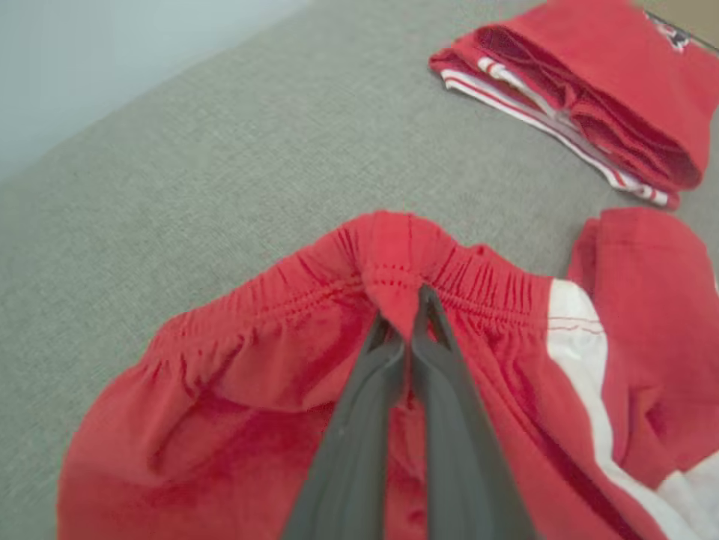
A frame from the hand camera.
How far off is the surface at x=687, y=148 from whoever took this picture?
17.9 centimeters
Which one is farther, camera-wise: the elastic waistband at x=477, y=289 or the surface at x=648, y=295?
the surface at x=648, y=295
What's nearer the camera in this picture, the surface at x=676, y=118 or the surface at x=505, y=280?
the surface at x=505, y=280
